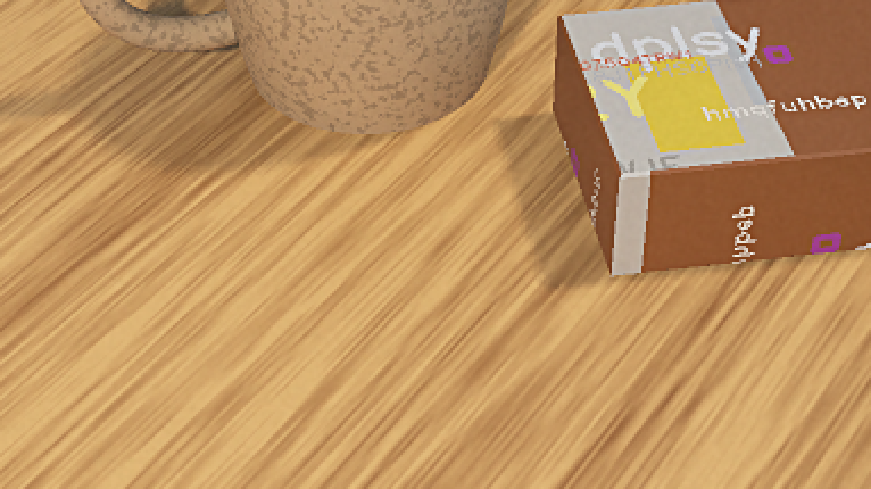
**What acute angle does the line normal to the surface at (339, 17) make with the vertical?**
Approx. 86°

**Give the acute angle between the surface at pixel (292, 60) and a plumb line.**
Approx. 9°

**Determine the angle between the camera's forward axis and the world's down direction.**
Approx. 48°

